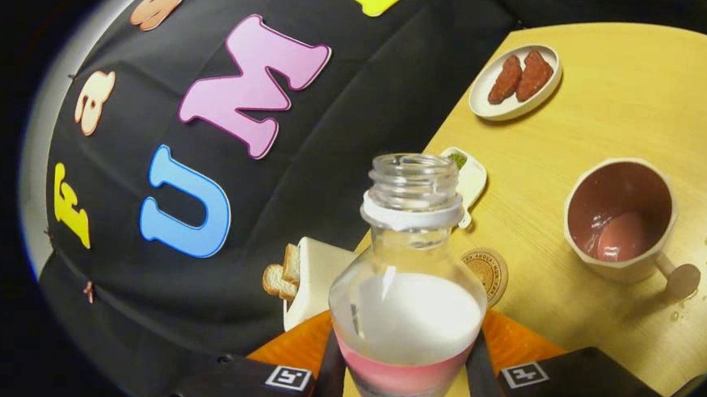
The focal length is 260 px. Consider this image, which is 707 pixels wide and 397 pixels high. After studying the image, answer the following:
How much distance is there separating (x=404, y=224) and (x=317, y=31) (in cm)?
68.0

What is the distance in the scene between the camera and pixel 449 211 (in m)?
0.083

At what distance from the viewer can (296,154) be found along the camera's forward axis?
63.0 centimetres

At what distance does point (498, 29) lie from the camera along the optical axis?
59.3cm

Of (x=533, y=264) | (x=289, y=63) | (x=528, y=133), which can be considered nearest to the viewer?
(x=533, y=264)

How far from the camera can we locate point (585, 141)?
0.745 ft

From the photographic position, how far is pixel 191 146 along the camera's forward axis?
57.1cm

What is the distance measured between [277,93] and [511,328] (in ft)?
2.150

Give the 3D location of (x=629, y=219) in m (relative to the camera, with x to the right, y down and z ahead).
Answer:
(0.240, 0.023, 0.135)

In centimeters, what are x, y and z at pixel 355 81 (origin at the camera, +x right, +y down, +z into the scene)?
(-0.9, -33.0, 59.8)

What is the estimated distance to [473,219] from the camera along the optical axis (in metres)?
0.365

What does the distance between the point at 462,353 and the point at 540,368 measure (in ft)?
0.114

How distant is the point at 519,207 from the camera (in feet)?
0.956

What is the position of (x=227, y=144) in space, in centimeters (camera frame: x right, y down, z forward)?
(-31.8, -15.0, 59.0)

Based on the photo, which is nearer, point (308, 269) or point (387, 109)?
point (308, 269)

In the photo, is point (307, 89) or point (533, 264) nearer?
point (533, 264)

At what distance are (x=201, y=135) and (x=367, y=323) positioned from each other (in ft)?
2.176

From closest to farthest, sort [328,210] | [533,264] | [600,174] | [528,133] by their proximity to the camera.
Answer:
[600,174] < [533,264] < [528,133] < [328,210]

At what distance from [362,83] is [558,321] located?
0.662 meters

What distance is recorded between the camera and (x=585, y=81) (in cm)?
24.7

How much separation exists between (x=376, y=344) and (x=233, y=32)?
762 mm

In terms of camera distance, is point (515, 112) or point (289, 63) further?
point (289, 63)

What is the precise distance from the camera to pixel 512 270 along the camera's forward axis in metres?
0.255
